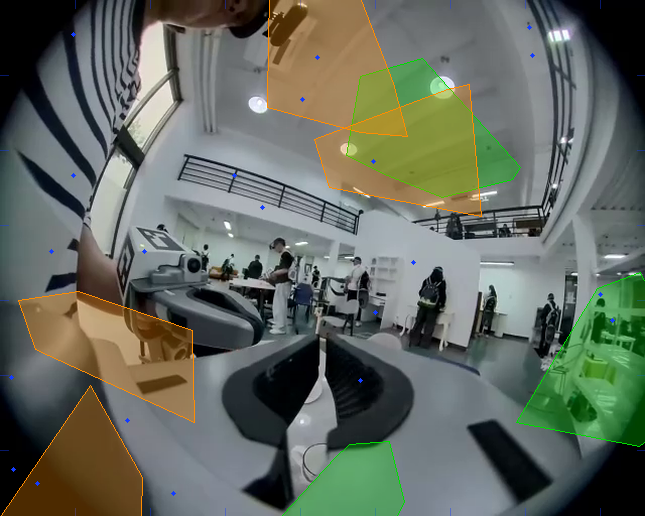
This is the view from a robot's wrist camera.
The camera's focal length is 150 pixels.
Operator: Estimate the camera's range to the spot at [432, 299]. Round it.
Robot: 2.5 m
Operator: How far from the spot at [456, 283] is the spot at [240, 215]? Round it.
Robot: 5.6 m
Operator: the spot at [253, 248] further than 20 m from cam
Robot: No
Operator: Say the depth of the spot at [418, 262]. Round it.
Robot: 3.4 m
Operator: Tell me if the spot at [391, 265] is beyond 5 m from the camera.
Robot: No
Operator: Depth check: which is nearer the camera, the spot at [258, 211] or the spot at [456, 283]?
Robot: The spot at [456, 283]
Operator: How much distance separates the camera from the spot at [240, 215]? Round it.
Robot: 3.9 m
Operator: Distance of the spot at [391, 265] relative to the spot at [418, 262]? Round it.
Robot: 0.7 m
